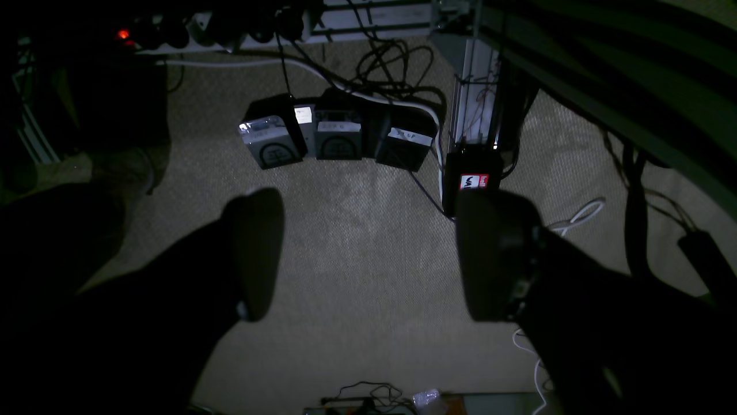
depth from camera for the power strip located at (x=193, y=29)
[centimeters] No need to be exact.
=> 42 cm
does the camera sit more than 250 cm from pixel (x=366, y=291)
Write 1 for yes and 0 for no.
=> 0
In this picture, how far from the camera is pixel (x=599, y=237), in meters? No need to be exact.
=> 0.91 m
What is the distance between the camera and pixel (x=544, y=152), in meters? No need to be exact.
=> 0.76 m
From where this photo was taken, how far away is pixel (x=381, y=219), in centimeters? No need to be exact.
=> 85 cm
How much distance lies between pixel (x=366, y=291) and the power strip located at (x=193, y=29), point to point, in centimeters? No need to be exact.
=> 82 cm
